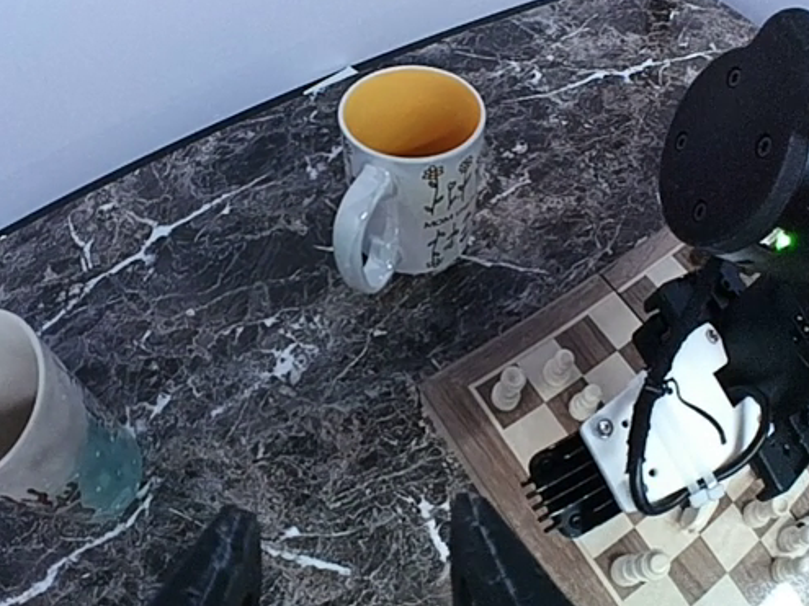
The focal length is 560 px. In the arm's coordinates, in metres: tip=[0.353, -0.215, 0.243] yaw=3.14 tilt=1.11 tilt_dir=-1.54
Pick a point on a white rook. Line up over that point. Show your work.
White rook: pixel (594, 394)
Spot straight below the gripper: (385, 586)
Offset right in the image ≈ 0.120 m
Offset up in the image ≈ 0.089 m
Image right, in the arm's axes = (cos(yaw), sin(yaw)) = (cos(3.14), sin(3.14)) = (-1.000, 0.002)
Image up, in the arm's axes = (-sin(yaw), cos(yaw)) = (-0.002, -1.000)
Move = offset right × image right + offset up × image up = 0.120 × (-1.000, 0.002) + 0.089 × (-0.002, -1.000) = (-0.120, -0.089) m
Goal = tip + move = (0.353, -0.215) + (-0.120, -0.089) = (0.233, -0.304) m
Length of the move = √((-0.120)² + (-0.089)²) = 0.149 m
Lined up before the move (within 0.02 m)? 0.149 ≥ 0.02, so no
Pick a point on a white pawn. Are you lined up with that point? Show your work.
White pawn: pixel (634, 569)
Spot straight below the gripper: (385, 586)
Offset right in the image ≈ 0.131 m
Offset up in the image ≈ -0.010 m (as if seen from straight overhead; perspective puts the point's pixel above the landing spot)
Image right, in the arm's axes = (cos(yaw), sin(yaw)) = (cos(3.14), sin(3.14)) = (-1.000, 0.002)
Image up, in the arm's axes = (-sin(yaw), cos(yaw)) = (-0.002, -1.000)
Move = offset right × image right + offset up × image up = 0.131 × (-1.000, 0.002) + (-0.010) × (-0.002, -1.000) = (-0.131, 0.010) m
Goal = tip + move = (0.353, -0.215) + (-0.131, 0.010) = (0.222, -0.205) m
Length of the move = √((-0.131)² + 0.010²) = 0.131 m
Lined up (within 0.02 m)? 0.131 ≥ 0.02, so no
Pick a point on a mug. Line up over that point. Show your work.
Mug: pixel (409, 120)
Spot straight below the gripper: (385, 586)
Offset right in the image ≈ 0.032 m
Offset up in the image ≈ 0.273 m
Image right, in the arm's axes = (cos(yaw), sin(yaw)) = (cos(3.14), sin(3.14)) = (-1.000, 0.002)
Image up, in the arm's axes = (-sin(yaw), cos(yaw)) = (-0.002, -1.000)
Move = offset right × image right + offset up × image up = 0.032 × (-1.000, 0.002) + 0.273 × (-0.002, -1.000) = (-0.033, -0.273) m
Goal = tip + move = (0.353, -0.215) + (-0.033, -0.273) = (0.320, -0.488) m
Length of the move = √((-0.033)² + (-0.273)²) = 0.275 m
Lined up before the move (within 0.02 m)? 0.275 ≥ 0.02, so no
